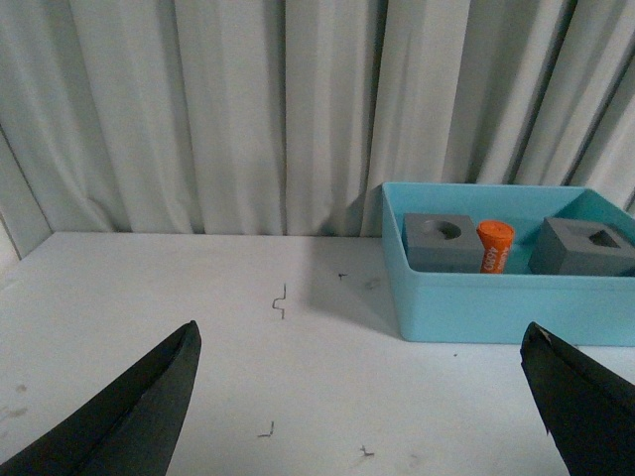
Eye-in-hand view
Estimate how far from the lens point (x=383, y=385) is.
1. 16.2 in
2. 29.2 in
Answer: 1
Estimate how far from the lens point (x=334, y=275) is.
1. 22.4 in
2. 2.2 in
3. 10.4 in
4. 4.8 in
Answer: 1
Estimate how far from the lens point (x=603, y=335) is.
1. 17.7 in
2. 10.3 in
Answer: 1
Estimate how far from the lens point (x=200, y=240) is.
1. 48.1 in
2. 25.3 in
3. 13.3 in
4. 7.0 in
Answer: 2
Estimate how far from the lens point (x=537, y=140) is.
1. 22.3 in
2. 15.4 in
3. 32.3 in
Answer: 1
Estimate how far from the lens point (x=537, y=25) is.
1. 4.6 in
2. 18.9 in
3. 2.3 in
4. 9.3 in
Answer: 2
